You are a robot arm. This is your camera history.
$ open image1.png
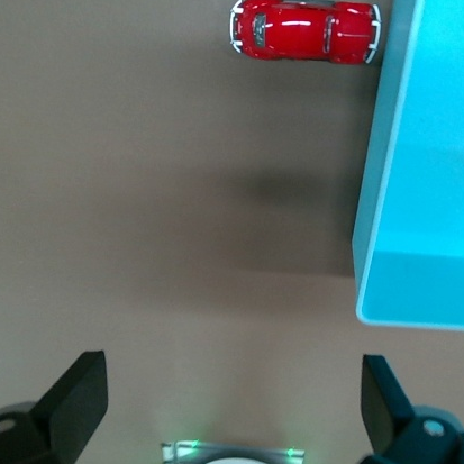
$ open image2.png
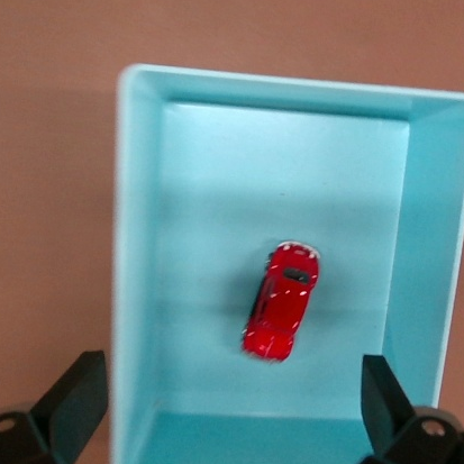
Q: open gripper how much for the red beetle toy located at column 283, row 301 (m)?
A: 0.041
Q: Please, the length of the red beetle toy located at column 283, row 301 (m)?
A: 0.106
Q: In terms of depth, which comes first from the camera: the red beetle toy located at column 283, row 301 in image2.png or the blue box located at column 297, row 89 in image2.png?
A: blue box
